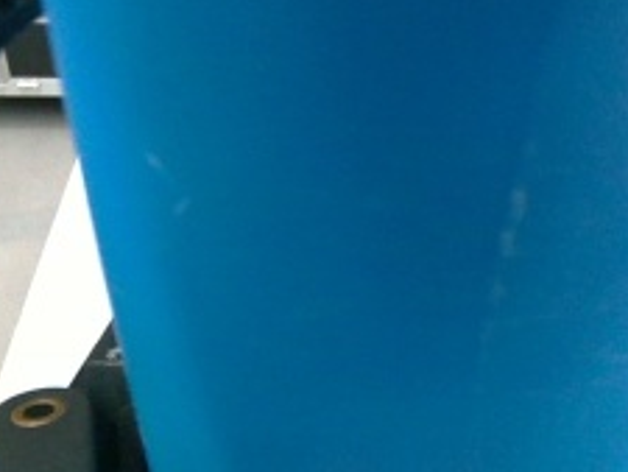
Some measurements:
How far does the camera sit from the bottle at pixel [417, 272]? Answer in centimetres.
4.2 cm.

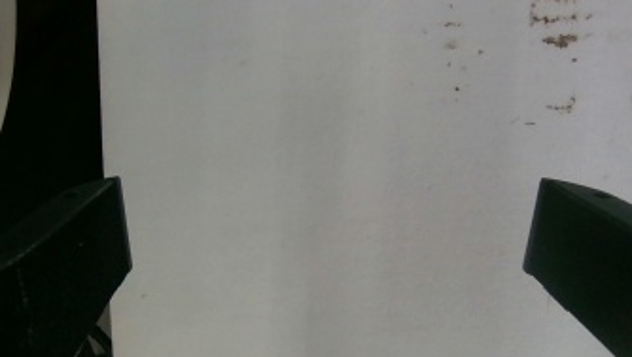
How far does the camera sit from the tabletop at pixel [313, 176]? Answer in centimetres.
21.4 cm.

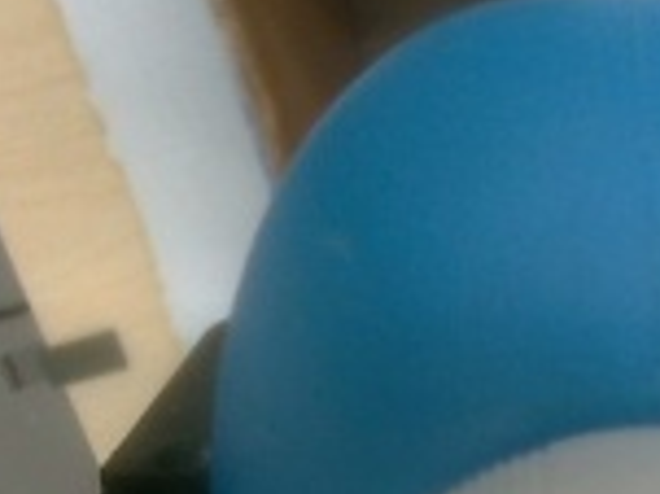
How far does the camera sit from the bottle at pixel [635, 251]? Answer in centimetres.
7.1 cm.

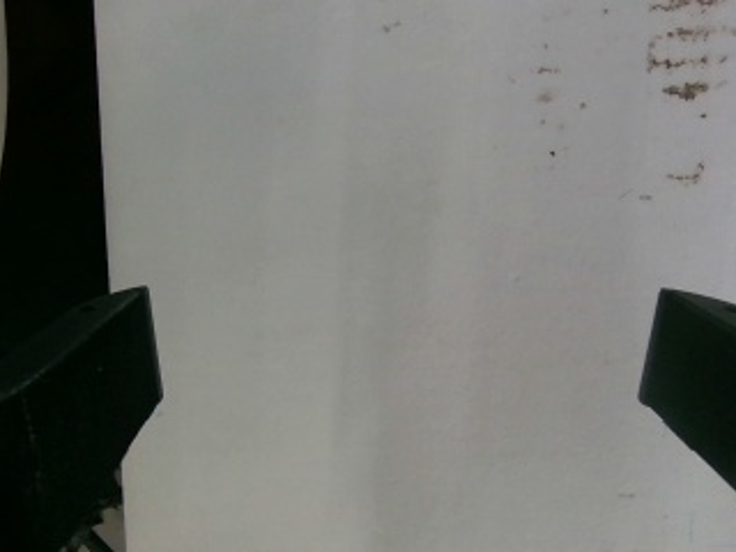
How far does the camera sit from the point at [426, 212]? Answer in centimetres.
20.4 cm.

